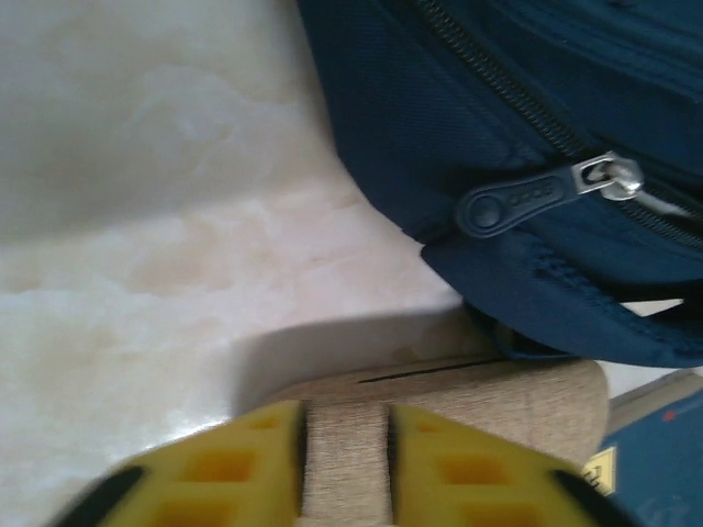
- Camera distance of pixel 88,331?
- roughly 0.144 meters
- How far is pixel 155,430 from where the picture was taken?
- roughly 0.157 meters
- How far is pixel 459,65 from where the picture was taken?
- roughly 0.104 meters
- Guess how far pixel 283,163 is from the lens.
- roughly 0.154 meters
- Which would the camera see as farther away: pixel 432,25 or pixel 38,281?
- pixel 38,281
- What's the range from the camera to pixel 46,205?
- roughly 0.133 meters
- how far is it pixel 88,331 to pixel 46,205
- roughly 0.042 meters
